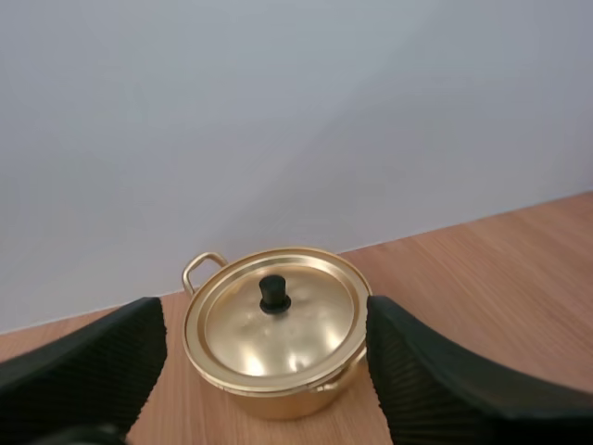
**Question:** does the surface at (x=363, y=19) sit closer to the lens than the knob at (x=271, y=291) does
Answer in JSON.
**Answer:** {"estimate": false}

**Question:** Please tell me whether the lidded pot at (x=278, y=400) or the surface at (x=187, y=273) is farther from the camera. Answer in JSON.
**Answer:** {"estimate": "surface at (x=187, y=273)"}

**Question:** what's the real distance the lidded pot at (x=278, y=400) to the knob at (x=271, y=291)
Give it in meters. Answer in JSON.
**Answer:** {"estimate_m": 0.084}

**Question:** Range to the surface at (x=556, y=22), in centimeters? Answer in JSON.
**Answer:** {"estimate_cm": 40.8}

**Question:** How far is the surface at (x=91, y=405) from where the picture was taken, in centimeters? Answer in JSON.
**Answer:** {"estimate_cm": 8.1}

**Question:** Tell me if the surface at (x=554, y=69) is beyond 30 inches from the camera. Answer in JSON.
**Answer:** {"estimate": false}

